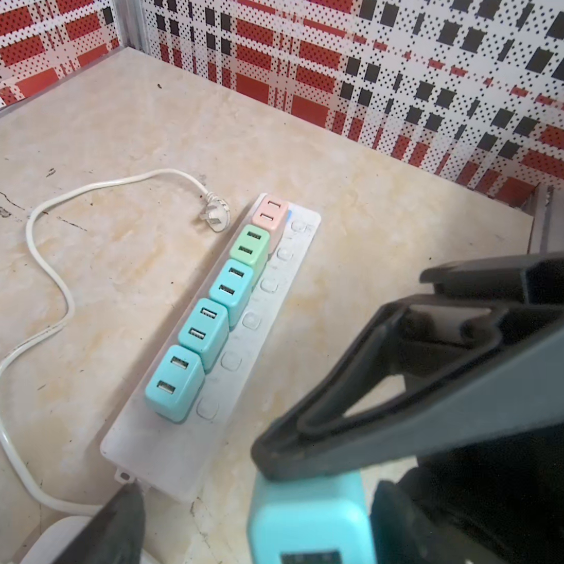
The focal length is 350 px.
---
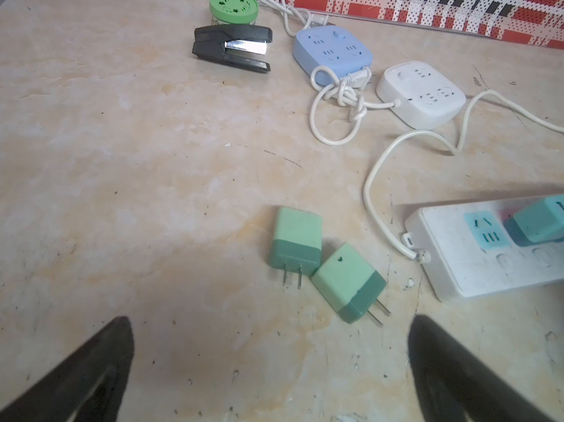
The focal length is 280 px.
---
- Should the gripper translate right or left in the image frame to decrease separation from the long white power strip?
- Right
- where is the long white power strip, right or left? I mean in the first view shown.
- Left
